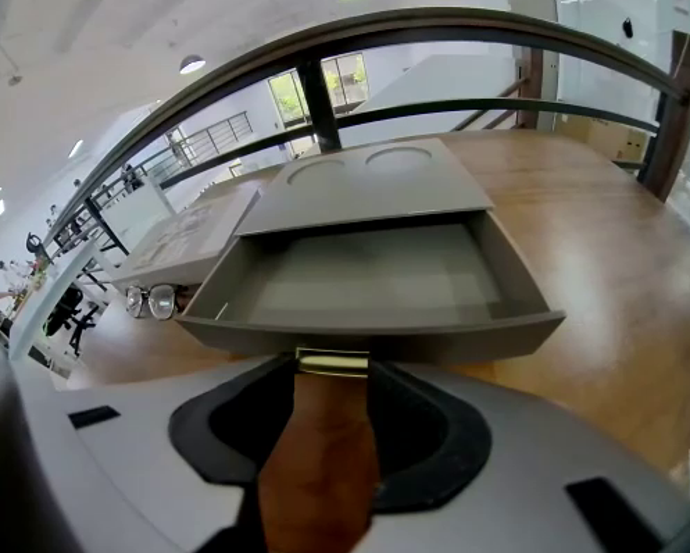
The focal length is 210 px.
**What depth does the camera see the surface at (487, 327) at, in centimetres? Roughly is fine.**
Its depth is about 7 cm.

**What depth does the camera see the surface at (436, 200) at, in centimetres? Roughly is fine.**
Its depth is about 16 cm.

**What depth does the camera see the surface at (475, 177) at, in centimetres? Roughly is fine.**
Its depth is about 26 cm.

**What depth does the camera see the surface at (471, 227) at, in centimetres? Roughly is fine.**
Its depth is about 18 cm.

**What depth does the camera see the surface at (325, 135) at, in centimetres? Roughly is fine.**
Its depth is about 48 cm.

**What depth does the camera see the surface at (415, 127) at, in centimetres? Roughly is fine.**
Its depth is about 162 cm.

